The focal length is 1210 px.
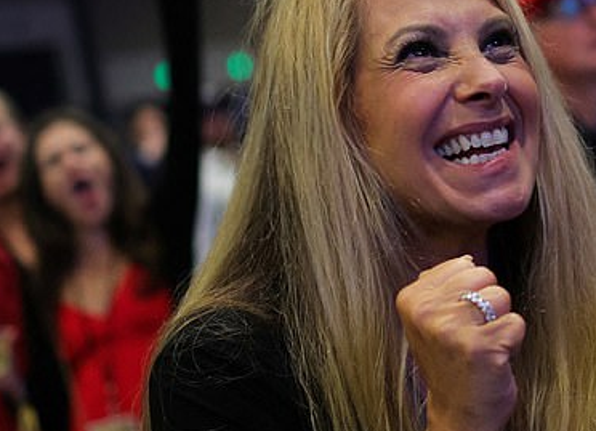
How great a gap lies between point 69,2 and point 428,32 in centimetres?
724

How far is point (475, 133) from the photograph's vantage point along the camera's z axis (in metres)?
1.54

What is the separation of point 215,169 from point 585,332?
409cm

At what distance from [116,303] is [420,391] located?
1.81 meters

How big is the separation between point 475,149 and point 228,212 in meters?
0.39

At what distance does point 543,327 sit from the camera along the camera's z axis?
1647 mm

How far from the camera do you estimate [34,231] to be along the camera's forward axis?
347cm

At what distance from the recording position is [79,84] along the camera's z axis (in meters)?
8.82

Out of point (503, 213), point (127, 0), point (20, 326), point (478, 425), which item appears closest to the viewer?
point (478, 425)

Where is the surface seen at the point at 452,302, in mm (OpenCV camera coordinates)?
(163, 91, 1266)

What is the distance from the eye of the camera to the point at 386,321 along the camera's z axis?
1574 millimetres

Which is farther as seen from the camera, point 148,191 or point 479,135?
point 148,191

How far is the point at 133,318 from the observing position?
323 centimetres

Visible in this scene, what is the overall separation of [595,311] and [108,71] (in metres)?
7.51

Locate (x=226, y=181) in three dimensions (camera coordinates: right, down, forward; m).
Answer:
(-0.32, -0.15, 5.49)

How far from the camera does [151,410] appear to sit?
1.53 m

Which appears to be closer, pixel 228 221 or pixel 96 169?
pixel 228 221

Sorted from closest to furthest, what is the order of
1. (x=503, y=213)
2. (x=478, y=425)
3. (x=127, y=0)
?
(x=478, y=425), (x=503, y=213), (x=127, y=0)

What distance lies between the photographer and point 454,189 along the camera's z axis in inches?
60.1

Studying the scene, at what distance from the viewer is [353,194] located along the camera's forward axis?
5.22 feet

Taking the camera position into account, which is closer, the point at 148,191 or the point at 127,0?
the point at 148,191

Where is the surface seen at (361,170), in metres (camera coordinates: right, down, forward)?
(0.08, -0.06, 1.62)

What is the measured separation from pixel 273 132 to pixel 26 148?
2025 mm
